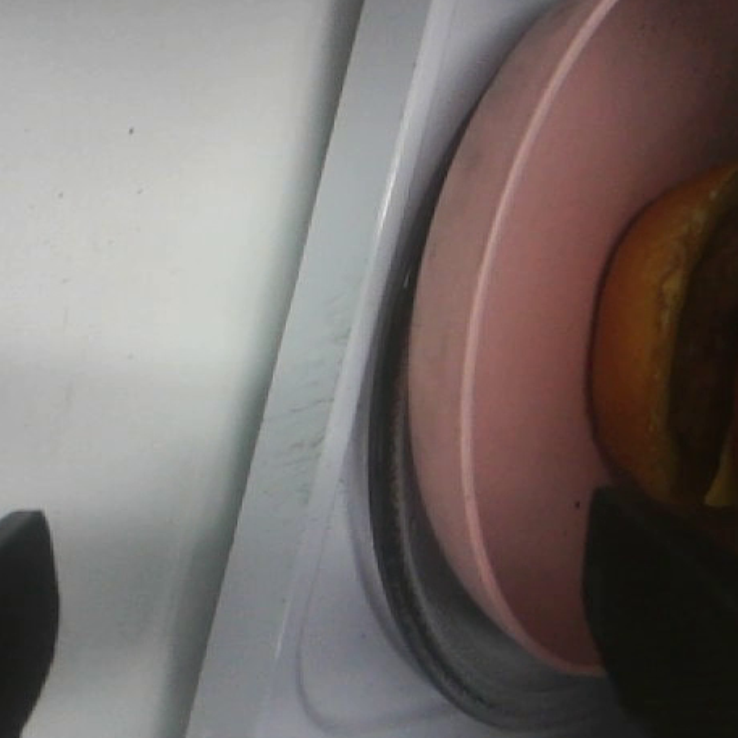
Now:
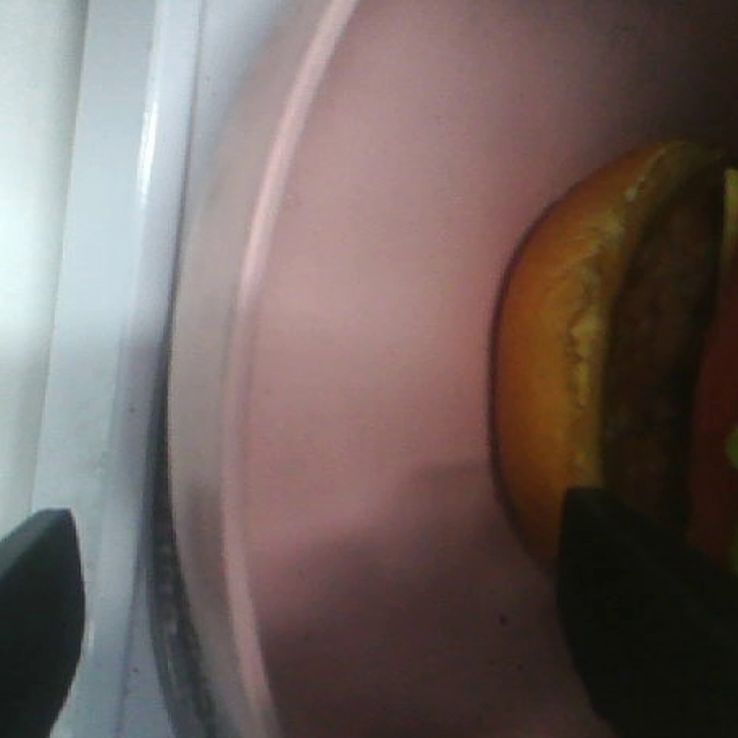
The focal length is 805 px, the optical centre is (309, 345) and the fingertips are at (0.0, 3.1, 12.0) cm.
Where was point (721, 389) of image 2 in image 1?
out of view
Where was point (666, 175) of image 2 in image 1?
out of view
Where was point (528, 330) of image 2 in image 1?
[630, 283]
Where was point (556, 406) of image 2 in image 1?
[644, 336]
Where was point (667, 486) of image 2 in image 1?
[718, 397]
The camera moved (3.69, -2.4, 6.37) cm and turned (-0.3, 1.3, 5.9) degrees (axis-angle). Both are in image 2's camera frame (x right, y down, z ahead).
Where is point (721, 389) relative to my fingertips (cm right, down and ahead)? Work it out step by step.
In image 1: out of view, so can't triangulate
Depth by eye ≈ 13.9 cm
Right of the camera = (x - centre x) × depth / focal length = (721 - 309) × 13.9 / 805 = 7.1 cm
Down from the camera = (y - centre y) × depth / focal length = (389 - 345) × 13.9 / 805 = 0.8 cm
Offset = (right, down, depth) - fingertips = (7.1, 0.8, 13.9) - (0.0, 3.1, 12.0) = (7.1, -2.3, 1.9) cm
Between the fingers? no
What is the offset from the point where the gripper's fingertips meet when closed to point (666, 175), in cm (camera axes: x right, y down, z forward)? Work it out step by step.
In image 1: out of view, so can't triangulate
Depth by eye ≈ 16.1 cm
Right of the camera = (x - centre x) × depth / focal length = (666 - 309) × 16.1 / 805 = 7.1 cm
Down from the camera = (y - centre y) × depth / focal length = (175 - 345) × 16.1 / 805 = -3.4 cm
Offset = (right, down, depth) - fingertips = (7.1, -3.4, 16.1) - (0.0, 3.1, 12.0) = (7.1, -6.5, 4.1) cm
Between the fingers? no
